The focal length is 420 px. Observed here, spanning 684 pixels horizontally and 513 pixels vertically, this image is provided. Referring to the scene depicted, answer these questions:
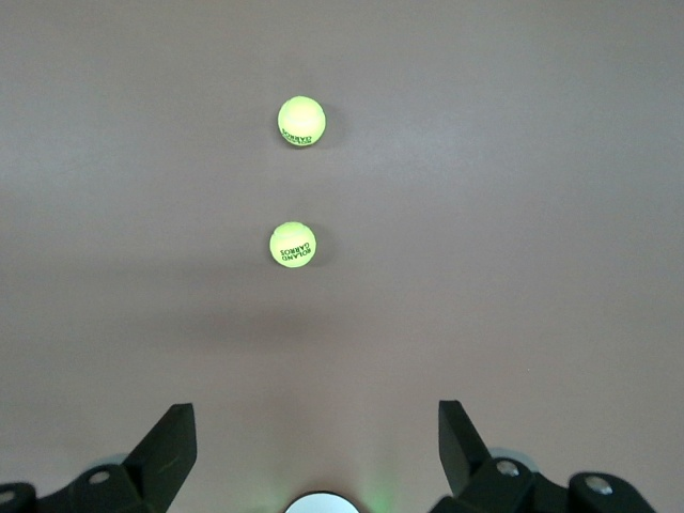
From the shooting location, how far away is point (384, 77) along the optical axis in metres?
0.61

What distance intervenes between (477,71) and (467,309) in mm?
363

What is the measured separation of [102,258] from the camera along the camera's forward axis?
0.66 m

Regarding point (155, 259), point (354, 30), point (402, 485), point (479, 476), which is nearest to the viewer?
point (479, 476)

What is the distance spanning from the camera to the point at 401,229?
0.65 meters

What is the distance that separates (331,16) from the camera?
59.8 centimetres

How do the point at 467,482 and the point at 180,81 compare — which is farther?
the point at 180,81

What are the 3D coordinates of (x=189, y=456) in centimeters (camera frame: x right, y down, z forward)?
(-5.4, 7.0, 14.4)

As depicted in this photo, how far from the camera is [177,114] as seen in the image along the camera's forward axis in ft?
2.04

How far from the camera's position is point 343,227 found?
2.118ft

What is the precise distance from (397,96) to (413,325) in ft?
1.17

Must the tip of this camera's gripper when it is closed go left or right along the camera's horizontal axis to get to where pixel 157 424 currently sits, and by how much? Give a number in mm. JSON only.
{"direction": "left", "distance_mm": 48}

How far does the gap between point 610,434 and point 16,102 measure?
1091mm

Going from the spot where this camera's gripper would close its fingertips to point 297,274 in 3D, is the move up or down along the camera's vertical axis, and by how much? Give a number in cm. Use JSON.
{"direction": "up", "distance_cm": 3.4}

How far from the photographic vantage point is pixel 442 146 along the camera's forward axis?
625mm

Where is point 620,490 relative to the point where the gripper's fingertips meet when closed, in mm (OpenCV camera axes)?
(74, -7, -70)

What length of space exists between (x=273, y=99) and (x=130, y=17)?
0.24 metres

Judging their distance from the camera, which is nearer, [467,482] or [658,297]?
[467,482]

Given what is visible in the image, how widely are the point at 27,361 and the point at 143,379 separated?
195 millimetres

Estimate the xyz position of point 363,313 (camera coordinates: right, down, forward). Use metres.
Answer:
(0.031, 0.089, 0.667)

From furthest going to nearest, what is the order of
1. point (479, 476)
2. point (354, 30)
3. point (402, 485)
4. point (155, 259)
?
point (402, 485), point (155, 259), point (354, 30), point (479, 476)

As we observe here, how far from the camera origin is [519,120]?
24.32 inches

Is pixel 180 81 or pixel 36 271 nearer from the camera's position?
pixel 180 81

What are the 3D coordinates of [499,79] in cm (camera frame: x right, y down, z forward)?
(23.0, -26.5, 60.9)

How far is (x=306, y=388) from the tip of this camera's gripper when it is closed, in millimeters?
549

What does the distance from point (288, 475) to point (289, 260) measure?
0.39 meters

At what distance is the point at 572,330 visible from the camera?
0.67 meters
